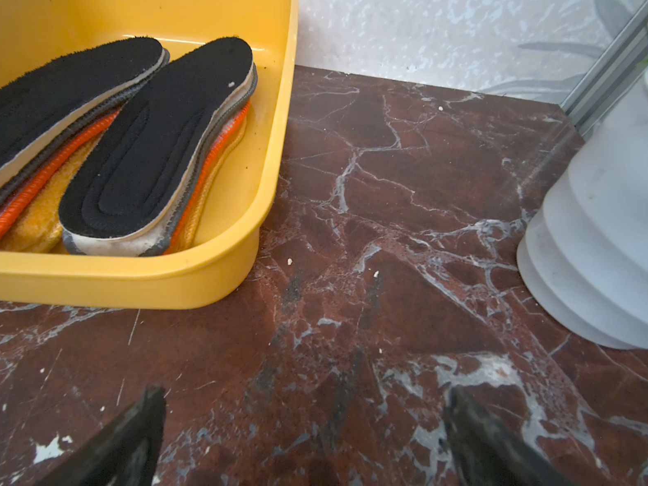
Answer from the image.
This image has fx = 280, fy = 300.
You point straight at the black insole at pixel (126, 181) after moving 4 in to the left and 2 in up.
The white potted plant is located 7 in from the end effector's fingertips.
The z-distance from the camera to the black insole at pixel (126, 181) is 7 in.
